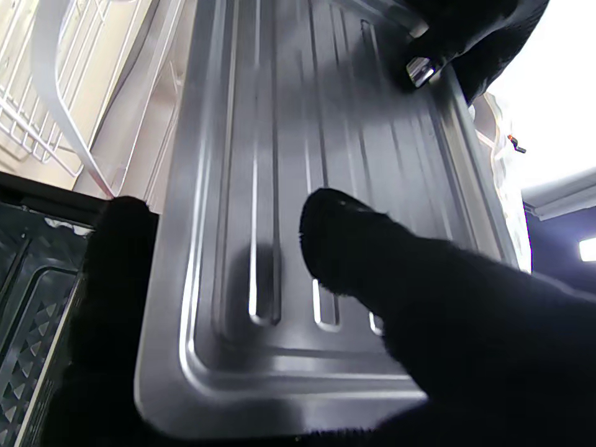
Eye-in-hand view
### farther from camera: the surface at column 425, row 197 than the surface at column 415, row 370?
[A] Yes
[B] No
A

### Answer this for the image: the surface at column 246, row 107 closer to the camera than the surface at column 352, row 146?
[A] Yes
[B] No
A

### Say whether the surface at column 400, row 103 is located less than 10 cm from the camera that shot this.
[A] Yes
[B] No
B

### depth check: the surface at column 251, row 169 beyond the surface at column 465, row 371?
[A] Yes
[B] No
A

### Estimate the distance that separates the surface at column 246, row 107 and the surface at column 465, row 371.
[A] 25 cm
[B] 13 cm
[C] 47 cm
B

